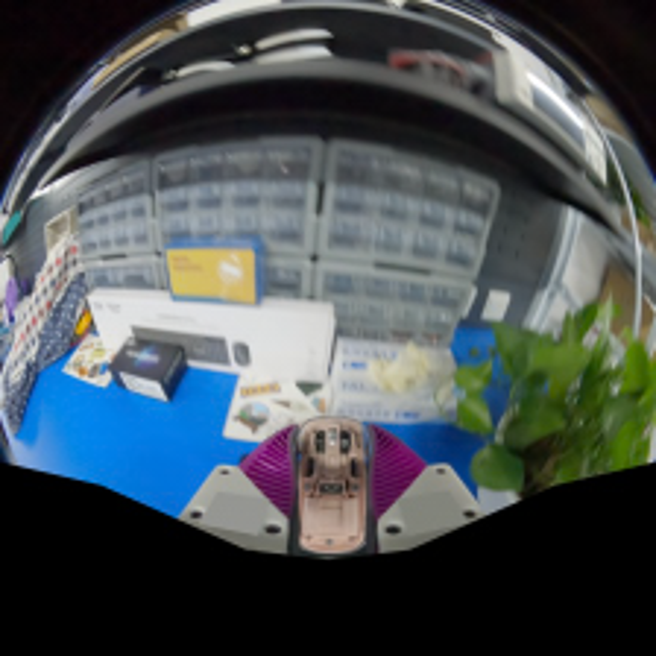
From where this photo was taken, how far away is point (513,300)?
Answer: 0.601 m
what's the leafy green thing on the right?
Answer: It's a leafy green plant.
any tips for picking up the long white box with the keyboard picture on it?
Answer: Move the yellow and blue box first.
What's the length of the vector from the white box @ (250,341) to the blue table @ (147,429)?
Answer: 0.237 m
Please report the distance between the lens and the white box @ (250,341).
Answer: 0.400 m
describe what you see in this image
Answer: A fisheye view of a blue work surface with a keyboard and mouse box, a small black box, some cards and a green plant, with clear drawer organizers behind and a purple-and-grey gripper at the bottom.
